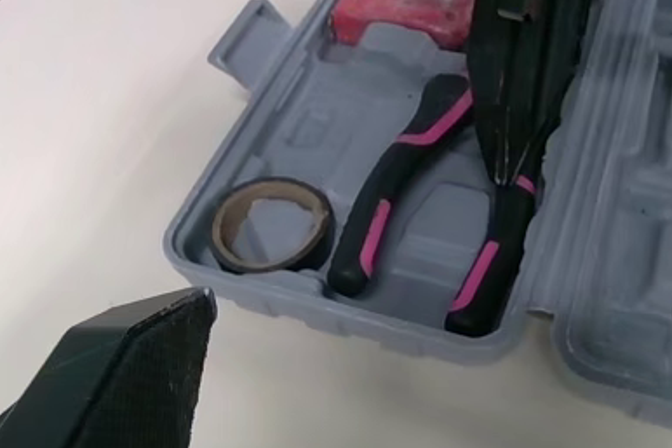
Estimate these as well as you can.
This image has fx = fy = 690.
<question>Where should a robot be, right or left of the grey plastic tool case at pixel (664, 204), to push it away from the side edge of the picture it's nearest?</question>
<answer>right</answer>
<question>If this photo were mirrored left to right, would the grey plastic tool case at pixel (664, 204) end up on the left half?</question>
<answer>yes</answer>
